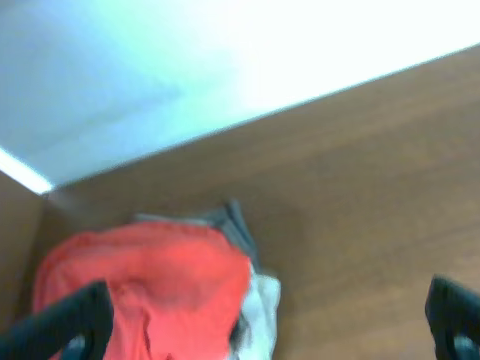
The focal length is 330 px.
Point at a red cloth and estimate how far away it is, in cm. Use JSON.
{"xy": [172, 268], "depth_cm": 37.8}
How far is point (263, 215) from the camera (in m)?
0.576
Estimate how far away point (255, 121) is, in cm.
71.6
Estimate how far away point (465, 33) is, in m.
0.656
